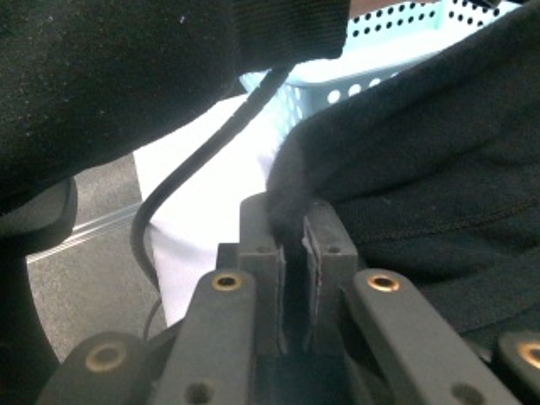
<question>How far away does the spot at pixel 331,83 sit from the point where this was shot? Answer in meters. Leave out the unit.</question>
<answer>0.230</answer>
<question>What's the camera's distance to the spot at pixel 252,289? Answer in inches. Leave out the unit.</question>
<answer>2.7</answer>
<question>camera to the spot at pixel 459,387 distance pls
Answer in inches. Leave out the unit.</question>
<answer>1.9</answer>
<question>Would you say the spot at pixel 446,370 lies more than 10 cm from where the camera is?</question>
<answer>no</answer>
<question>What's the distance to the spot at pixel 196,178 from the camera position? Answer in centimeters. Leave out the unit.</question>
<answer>30.4</answer>
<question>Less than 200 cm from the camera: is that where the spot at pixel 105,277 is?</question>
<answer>yes</answer>
